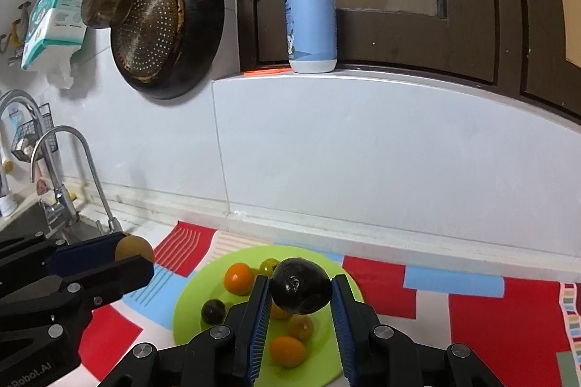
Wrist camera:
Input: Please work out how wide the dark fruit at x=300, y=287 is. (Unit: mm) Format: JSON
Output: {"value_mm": 27}
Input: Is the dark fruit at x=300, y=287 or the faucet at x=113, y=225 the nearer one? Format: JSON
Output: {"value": "dark fruit"}
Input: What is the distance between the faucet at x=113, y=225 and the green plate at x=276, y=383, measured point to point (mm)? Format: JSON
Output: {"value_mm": 393}
